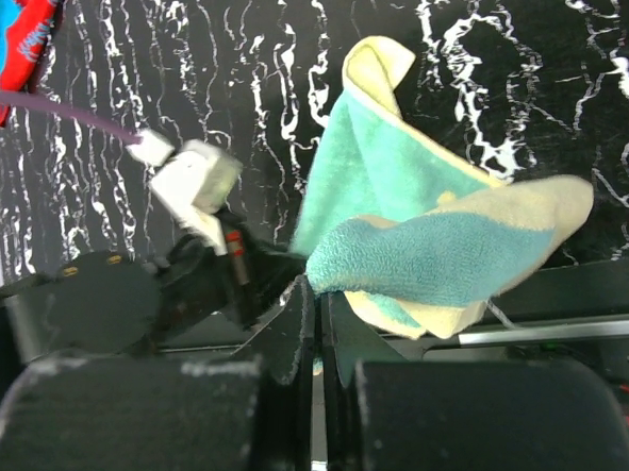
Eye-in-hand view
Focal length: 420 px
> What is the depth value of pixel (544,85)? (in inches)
12.3 in
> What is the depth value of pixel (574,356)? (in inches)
11.5 in
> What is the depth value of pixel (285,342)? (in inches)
3.5 in
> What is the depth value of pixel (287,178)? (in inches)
17.3 in
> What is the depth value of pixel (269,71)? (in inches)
17.6 in
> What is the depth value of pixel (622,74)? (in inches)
11.3 in
